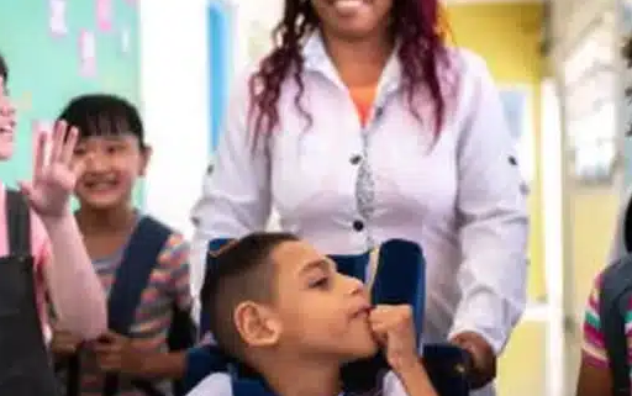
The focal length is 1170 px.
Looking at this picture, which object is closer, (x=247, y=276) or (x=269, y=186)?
(x=247, y=276)

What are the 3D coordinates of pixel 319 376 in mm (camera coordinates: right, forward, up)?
(4, 1521, -233)

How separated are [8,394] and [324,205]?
576mm

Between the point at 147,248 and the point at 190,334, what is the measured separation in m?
0.21

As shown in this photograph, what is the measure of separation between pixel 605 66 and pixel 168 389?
5137mm

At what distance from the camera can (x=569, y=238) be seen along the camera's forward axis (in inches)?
357

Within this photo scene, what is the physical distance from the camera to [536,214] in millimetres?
11368

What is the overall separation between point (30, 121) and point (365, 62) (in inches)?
68.6

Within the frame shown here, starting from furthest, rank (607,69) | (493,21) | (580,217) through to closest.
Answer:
(493,21) > (580,217) > (607,69)

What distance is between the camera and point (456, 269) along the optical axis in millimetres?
1969

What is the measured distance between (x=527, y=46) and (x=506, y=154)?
9717mm

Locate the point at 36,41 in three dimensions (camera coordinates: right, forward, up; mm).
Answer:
(-842, 3493, 472)

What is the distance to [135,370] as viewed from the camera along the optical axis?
2.24 metres

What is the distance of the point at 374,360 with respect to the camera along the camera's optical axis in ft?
5.04

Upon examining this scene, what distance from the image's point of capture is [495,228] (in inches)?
73.8

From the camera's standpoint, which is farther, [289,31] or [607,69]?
[607,69]

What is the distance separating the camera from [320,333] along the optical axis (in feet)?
4.92

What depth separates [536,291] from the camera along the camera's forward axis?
38.2 feet

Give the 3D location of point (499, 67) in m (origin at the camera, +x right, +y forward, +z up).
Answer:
(1.76, 11.41, 1.26)

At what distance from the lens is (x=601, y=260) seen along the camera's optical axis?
23.2 ft

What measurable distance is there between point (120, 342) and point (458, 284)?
0.70 metres

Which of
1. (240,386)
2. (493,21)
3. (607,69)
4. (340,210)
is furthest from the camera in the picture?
(493,21)
